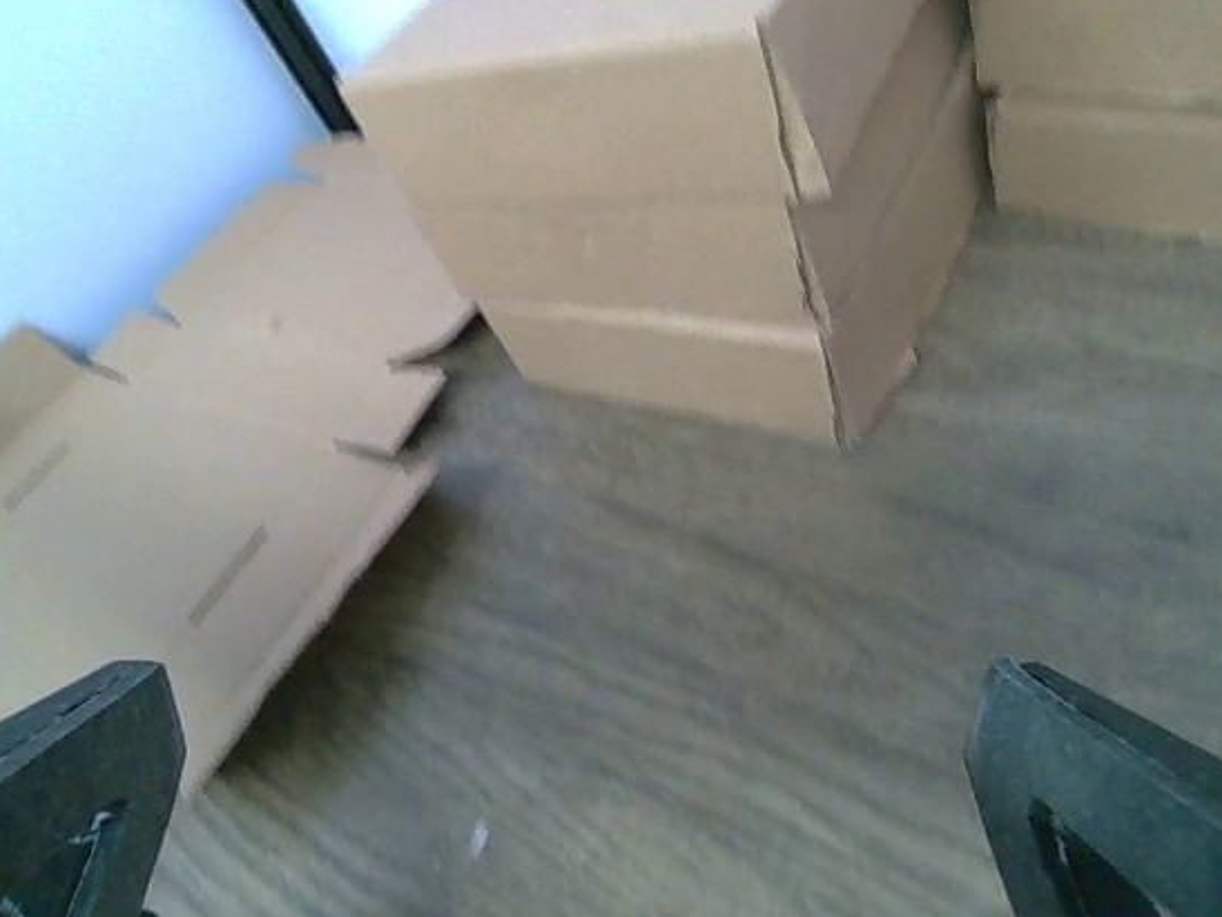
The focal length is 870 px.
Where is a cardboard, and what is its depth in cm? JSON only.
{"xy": [1167, 172], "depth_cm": 35.3}
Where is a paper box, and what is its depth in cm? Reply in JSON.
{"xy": [803, 380], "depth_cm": 34.2}
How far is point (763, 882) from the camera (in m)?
0.267
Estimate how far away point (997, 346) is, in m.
0.366
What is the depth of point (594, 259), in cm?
35.8
